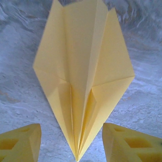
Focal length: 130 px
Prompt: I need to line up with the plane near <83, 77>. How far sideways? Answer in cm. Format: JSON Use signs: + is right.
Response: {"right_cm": 1.3}

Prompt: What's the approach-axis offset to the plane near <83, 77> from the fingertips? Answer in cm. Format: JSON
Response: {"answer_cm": 7.0}

